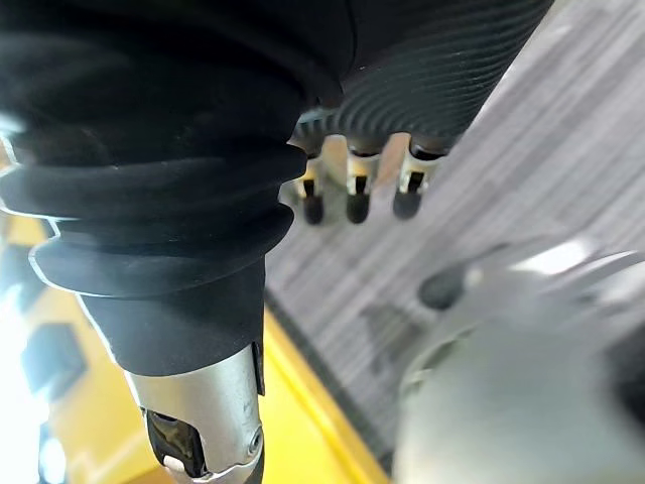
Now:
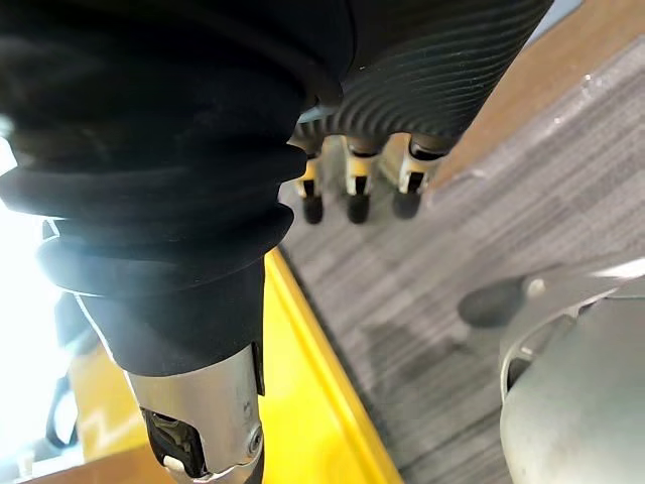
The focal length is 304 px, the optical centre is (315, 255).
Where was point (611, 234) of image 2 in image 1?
[542, 207]
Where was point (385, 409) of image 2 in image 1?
[365, 403]
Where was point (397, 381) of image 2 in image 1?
[373, 374]
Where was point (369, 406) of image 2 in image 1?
[348, 403]
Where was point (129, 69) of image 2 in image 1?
on the gripper
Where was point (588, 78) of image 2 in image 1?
hidden
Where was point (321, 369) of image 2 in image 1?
[294, 381]
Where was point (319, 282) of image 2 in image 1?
[287, 291]
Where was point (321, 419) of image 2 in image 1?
[300, 429]
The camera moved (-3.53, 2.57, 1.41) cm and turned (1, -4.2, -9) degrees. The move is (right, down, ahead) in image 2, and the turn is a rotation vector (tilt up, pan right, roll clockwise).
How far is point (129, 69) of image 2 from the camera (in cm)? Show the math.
In image 1: it moves with the camera, so can't triangulate
Depth ≈ 4.0 cm
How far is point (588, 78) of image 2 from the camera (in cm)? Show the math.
In image 1: hidden, so can't triangulate
Depth ≈ 52.1 cm
